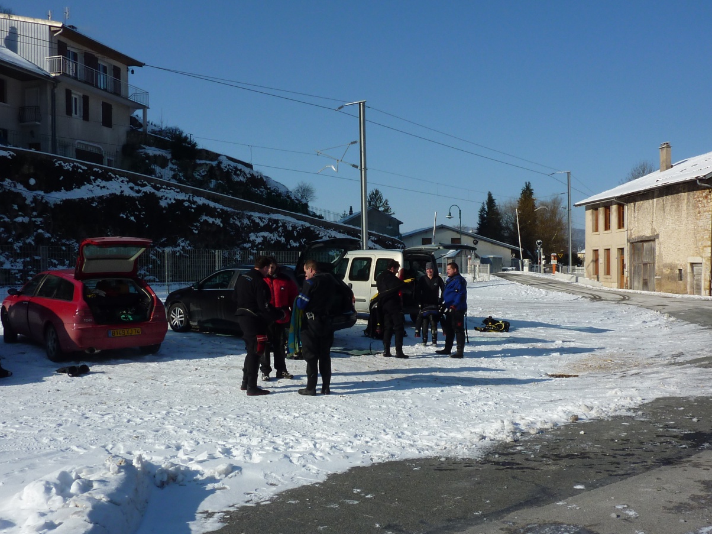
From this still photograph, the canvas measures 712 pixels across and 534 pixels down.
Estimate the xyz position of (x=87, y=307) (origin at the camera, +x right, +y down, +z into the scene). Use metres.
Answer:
(-4.34, 0.67, 11.39)

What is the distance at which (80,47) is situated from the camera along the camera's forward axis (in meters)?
42.5

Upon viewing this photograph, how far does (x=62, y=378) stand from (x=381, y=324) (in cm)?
654

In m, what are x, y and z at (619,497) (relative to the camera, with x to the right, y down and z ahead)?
(1.96, 1.71, 5.03)

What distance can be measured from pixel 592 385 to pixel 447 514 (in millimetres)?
6164

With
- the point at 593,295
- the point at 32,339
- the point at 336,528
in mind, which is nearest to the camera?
the point at 336,528

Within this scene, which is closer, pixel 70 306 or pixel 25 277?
pixel 70 306

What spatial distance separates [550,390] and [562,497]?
500 cm

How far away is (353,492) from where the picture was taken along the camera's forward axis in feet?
17.7

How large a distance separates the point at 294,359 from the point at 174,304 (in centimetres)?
390

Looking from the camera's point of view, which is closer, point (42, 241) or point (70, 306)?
point (70, 306)

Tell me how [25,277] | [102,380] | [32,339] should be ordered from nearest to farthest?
[102,380], [32,339], [25,277]

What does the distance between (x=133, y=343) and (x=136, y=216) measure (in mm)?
23131

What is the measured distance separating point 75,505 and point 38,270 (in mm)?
22925

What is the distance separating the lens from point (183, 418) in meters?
7.96

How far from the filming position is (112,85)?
1744 inches

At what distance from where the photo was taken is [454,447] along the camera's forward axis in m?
6.77

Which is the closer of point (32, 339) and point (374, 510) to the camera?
point (374, 510)

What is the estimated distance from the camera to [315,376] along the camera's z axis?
30.6 ft

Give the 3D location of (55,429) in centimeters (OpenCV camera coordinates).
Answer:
(-321, 174, 749)

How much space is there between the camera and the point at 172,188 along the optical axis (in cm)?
3709

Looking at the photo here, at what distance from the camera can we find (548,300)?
31592mm

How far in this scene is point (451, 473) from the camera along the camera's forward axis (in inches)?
230
